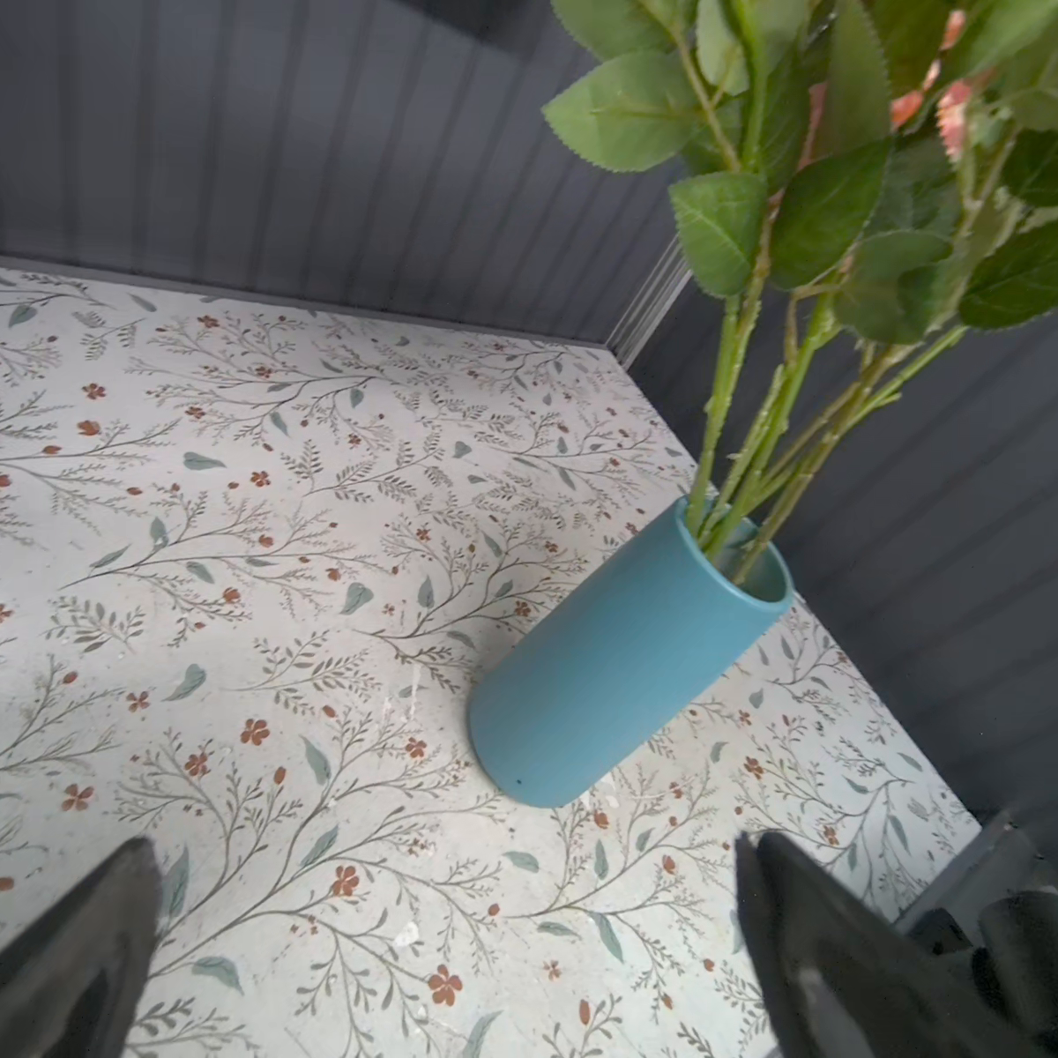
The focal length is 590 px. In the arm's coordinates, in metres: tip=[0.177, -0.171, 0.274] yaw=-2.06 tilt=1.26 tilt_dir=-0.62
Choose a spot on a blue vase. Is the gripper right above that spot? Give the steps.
Blue vase: at (622, 659)
Where the gripper would land: (221, 1055)
Error right in the picture ≈ 0.148 m
Error up in the picture ≈ 0.142 m
Picture right, in the arm's axes = (cos(yaw), sin(yaw)) = (cos(-2.06), sin(-2.06)) = (-0.470, -0.883)
Picture up, in the arm's axes = (-sin(yaw), cos(yaw)) = (0.883, -0.470)
Move = error right × picture right + error up × picture up = 0.148 × (-0.470, -0.883) + 0.142 × (0.883, -0.470) = (0.056, -0.197) m
Goal = tip + move = (0.177, -0.171) + (0.056, -0.197) = (0.233, -0.368) m
Length of the move = √(0.056² + (-0.197)²) = 0.205 m
Lined up (within 0.02 m)? 0.205 ≥ 0.02, so no
